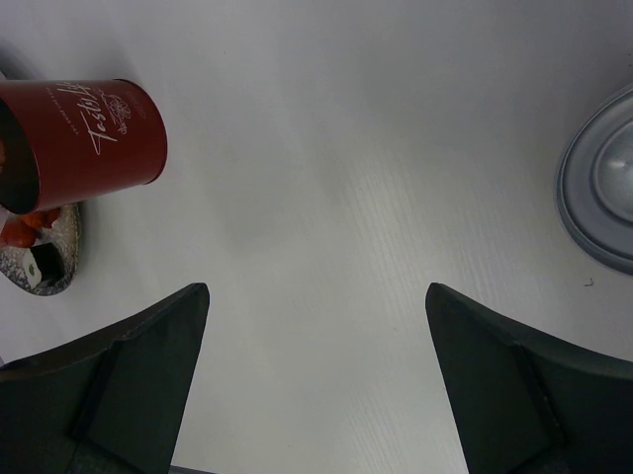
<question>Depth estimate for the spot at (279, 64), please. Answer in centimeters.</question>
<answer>23.8 cm</answer>
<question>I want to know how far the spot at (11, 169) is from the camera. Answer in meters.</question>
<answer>0.252 m</answer>
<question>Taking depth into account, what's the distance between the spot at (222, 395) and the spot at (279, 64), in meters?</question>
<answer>0.316 m</answer>
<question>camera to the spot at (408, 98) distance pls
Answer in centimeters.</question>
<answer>21.0 cm</answer>
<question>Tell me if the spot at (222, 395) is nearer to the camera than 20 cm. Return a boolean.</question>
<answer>false</answer>
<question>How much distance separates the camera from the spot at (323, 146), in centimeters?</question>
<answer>24.4 cm</answer>
